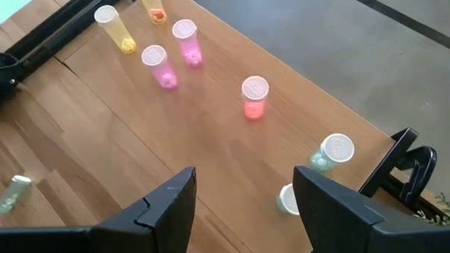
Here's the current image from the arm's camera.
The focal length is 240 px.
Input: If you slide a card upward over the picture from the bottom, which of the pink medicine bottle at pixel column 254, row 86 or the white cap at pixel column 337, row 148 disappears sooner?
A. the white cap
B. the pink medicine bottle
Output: A
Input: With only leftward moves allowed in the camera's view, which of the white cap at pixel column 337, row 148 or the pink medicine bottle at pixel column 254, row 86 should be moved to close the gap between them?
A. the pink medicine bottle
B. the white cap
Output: B
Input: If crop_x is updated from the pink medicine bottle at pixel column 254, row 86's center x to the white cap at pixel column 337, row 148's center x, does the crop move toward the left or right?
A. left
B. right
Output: B
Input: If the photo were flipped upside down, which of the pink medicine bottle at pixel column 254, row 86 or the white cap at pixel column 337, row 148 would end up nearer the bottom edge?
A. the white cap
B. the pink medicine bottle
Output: B
